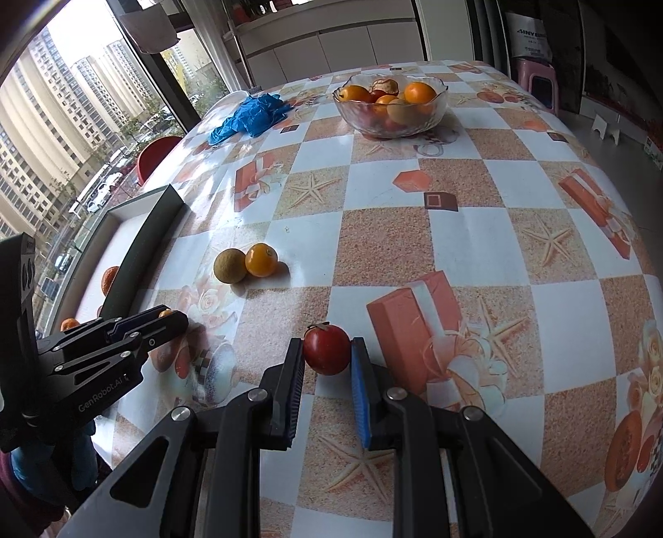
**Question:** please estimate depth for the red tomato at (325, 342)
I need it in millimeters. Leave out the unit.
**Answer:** 111

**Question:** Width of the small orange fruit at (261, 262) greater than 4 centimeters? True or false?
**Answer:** false

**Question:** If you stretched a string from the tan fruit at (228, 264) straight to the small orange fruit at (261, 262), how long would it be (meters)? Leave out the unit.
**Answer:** 0.025

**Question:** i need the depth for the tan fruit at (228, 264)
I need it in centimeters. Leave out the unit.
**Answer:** 16.7

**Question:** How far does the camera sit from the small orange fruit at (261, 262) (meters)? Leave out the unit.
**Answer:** 0.164

